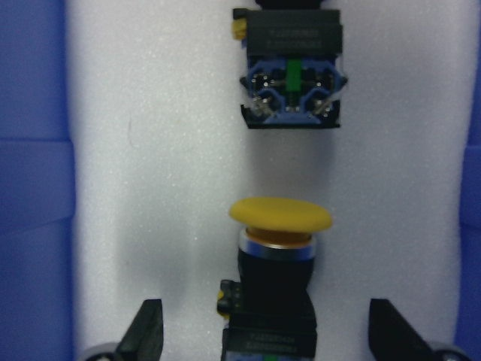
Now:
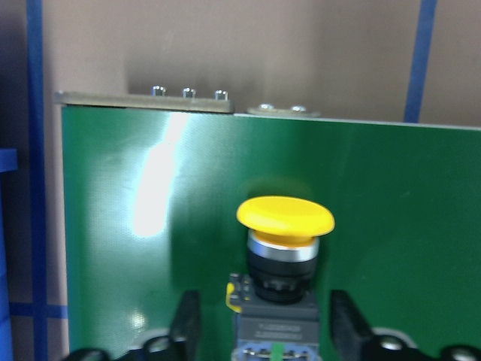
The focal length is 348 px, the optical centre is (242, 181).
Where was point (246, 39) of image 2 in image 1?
out of view
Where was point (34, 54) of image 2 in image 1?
out of view
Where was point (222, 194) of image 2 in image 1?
out of view
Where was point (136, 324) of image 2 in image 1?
out of view
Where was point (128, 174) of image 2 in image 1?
out of view
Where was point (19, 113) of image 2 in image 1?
out of view
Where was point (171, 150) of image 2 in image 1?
out of view
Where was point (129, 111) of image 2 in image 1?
out of view
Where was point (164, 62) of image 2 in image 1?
out of view
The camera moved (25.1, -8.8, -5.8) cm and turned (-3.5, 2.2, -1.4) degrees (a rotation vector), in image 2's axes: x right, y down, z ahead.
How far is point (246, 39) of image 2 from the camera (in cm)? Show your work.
In image 1: out of view, so can't triangulate
Estimated depth ~ 21.5 cm
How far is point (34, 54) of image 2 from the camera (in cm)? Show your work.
In image 1: out of view, so can't triangulate
Estimated depth ~ 21.7 cm
